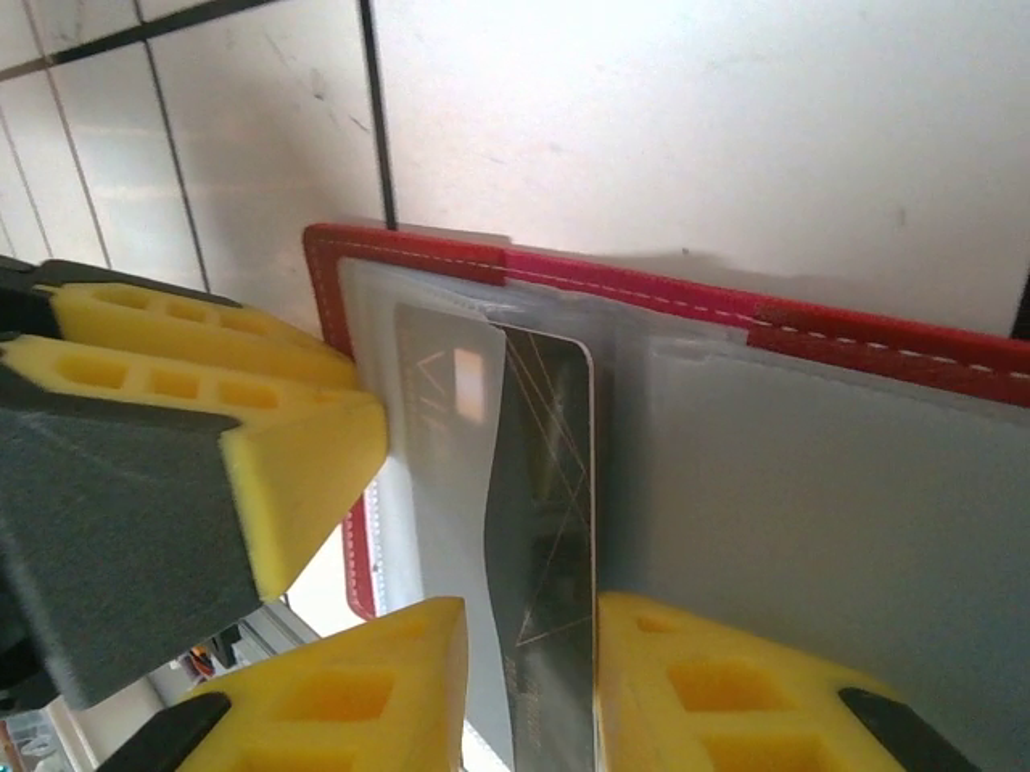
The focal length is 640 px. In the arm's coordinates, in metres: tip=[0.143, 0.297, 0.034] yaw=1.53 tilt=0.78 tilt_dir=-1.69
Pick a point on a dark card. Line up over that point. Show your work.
Dark card: pixel (549, 467)
Going straight down, the gripper lands at: (573, 592)
Gap right in the picture ≈ -0.006 m
Gap up in the picture ≈ 0.020 m
Picture right, in the arm's axes = (cos(yaw), sin(yaw)) = (cos(1.53), sin(1.53)) = (0.041, 0.999)
Picture up, in the arm's axes = (-sin(yaw), cos(yaw)) = (-0.999, 0.041)
Move = gap right × picture right + gap up × picture up = -0.006 × (0.041, 0.999) + 0.020 × (-0.999, 0.041) = (-0.020, -0.005) m
Target = tip + move = (0.143, 0.297) + (-0.020, -0.005) = (0.123, 0.292) m
Length of the move = √((-0.020)² + (-0.005)²) = 0.021 m
Lined up before moving (within 0.02 m)? 0.021 ≥ 0.02, so no
